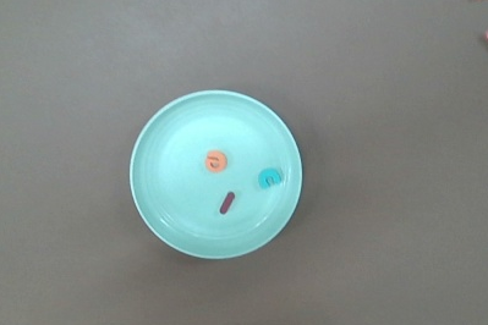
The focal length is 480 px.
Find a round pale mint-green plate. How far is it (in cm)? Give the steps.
Location: (180, 197)
Opposite edges: (130, 174), (301, 174)
Size in the image = 301 - 130 = 171 px
Real size: about 19.8 cm
Distance = focal length * real size / size in the image = 480 * 19.8 / 171 = 55.6 cm
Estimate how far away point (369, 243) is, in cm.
59.4
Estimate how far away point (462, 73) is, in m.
0.555
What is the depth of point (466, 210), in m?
0.589
